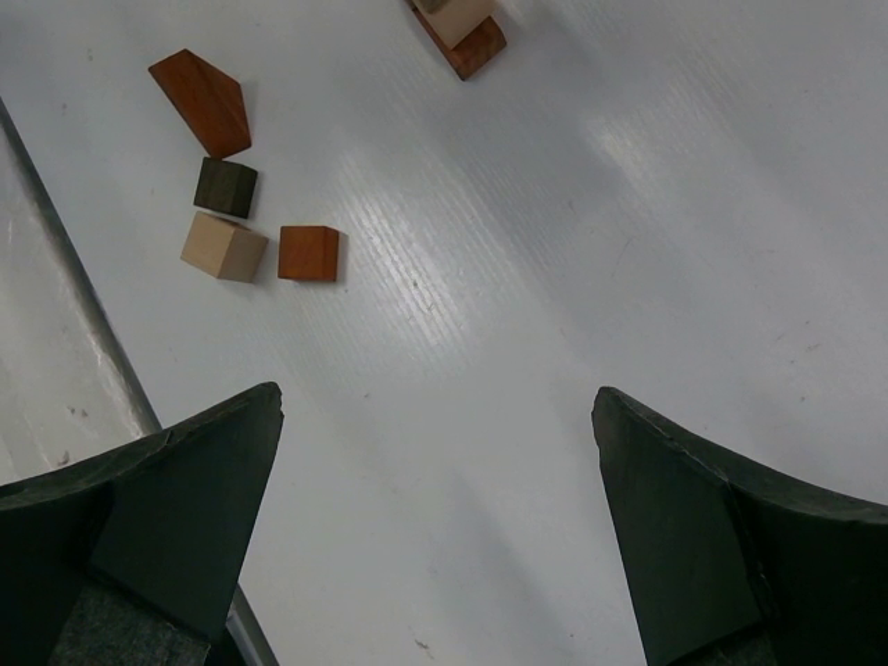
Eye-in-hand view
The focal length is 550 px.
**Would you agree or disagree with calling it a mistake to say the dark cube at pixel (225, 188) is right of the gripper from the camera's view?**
agree

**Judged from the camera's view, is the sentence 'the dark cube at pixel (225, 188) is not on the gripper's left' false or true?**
false

